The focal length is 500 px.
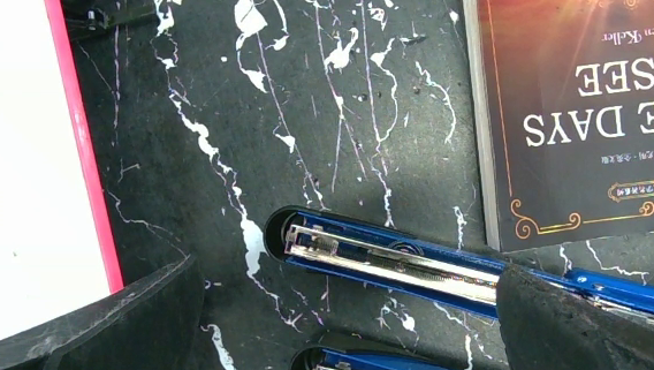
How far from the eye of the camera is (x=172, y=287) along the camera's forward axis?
127 mm

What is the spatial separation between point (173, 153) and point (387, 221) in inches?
4.37

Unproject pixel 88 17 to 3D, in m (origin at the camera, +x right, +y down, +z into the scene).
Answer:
(-0.112, -0.078, 0.243)

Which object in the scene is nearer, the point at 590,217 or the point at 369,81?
the point at 590,217

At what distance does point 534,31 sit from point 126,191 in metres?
0.207

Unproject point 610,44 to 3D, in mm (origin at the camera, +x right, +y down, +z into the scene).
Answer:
(122, -60, 209)

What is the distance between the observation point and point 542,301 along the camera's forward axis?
110 millimetres

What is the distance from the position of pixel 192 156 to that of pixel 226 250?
4.9cm

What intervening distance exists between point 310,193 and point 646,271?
161 mm

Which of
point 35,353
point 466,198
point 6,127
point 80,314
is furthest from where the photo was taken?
point 466,198

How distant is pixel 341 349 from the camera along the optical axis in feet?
0.714

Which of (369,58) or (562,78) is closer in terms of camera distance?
(562,78)

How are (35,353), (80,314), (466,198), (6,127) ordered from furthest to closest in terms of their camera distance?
(466,198) → (6,127) → (80,314) → (35,353)

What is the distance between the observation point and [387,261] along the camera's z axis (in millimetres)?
212

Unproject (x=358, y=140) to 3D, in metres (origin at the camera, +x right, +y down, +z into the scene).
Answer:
(0.015, -0.021, 0.238)

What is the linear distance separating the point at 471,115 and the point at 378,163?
0.048 m

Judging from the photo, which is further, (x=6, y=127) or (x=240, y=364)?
(x=240, y=364)

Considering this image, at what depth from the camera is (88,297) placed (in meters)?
0.209

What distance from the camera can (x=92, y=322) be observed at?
9.6 centimetres

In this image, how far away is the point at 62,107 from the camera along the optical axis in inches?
8.25

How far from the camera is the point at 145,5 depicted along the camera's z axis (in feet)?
0.807

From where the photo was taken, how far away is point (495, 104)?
20.5cm

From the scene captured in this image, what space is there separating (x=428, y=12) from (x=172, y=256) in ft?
0.563
